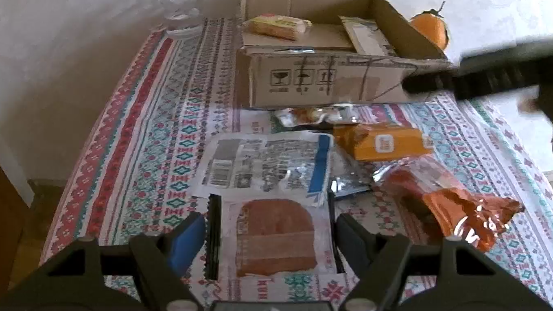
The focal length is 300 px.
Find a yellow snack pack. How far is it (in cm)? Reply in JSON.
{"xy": [277, 26], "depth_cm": 42.2}
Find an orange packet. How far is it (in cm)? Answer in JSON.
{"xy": [383, 144], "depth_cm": 23.6}
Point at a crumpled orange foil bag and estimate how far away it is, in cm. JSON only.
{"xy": [450, 203], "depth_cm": 22.1}
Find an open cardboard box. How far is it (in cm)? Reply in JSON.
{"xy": [315, 81], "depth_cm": 31.1}
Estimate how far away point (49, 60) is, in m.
0.511
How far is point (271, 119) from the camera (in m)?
0.323
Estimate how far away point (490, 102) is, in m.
0.401
